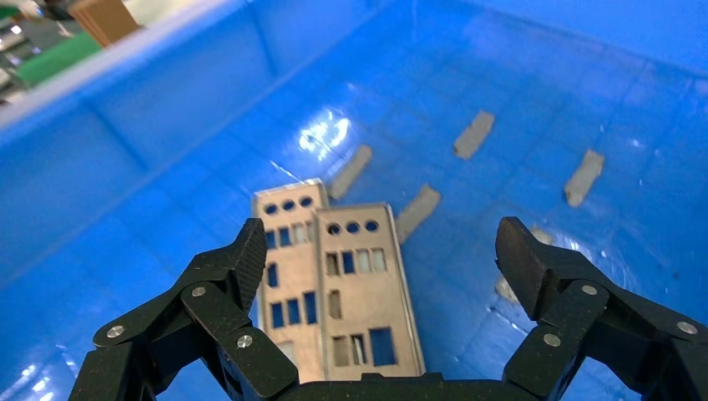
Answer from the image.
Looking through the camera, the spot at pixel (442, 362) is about 21.5 centimeters away.
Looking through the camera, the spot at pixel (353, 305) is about 23.3 centimeters away.
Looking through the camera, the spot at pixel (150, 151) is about 30.4 centimeters away.
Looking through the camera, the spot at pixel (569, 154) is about 30.4 centimeters away.
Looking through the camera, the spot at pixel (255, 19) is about 32.9 centimeters away.
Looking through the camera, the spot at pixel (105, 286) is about 25.4 centimeters away.
